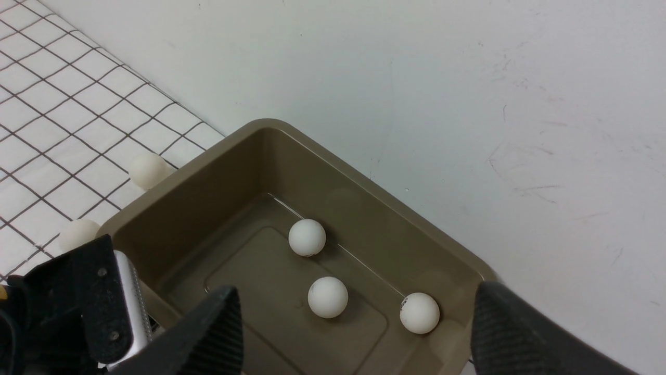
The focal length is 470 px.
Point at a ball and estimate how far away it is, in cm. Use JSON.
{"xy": [327, 295], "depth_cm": 46.3}
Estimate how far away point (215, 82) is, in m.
0.55
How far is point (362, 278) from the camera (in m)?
0.52
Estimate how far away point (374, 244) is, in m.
0.51
